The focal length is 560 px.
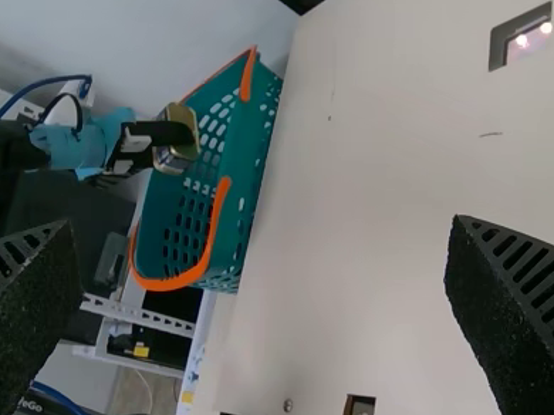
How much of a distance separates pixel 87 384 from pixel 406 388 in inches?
100.75

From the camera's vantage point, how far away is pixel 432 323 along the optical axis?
18.90 inches

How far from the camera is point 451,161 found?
1.749ft

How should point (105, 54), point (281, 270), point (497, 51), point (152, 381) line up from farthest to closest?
point (152, 381), point (105, 54), point (281, 270), point (497, 51)

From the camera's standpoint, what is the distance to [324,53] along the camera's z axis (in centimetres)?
79.9

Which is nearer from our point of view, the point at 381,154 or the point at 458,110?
the point at 458,110

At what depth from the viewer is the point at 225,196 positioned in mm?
768

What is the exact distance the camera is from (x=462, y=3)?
0.60 metres

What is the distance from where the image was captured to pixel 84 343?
136.8 centimetres

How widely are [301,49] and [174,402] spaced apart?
181.9 cm

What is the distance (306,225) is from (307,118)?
167 mm

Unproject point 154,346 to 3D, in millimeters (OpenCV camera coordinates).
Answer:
(-343, 388, 1552)

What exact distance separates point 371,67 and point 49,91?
991 millimetres

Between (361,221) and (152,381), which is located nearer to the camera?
(361,221)

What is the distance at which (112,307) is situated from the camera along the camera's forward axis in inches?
51.49

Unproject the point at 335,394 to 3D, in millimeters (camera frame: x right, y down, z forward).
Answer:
(59, 186, 543)

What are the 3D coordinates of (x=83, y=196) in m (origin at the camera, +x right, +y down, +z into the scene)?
(-0.475, -0.025, 1.388)

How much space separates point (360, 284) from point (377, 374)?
9.8cm

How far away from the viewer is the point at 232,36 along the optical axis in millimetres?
1077

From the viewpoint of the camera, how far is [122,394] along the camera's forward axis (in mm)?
2701

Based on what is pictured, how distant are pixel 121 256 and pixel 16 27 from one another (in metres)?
0.55

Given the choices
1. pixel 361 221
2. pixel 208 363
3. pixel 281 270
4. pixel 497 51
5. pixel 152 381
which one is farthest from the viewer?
pixel 152 381

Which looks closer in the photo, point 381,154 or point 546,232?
point 546,232
